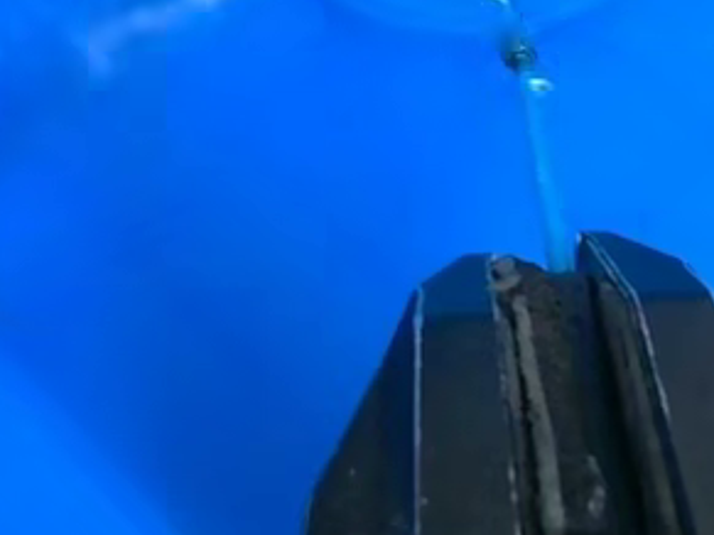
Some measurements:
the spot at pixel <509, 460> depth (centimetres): 6
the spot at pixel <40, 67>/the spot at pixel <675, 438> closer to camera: spot at pixel <675, 438>
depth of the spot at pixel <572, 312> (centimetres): 8
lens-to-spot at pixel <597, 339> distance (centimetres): 7
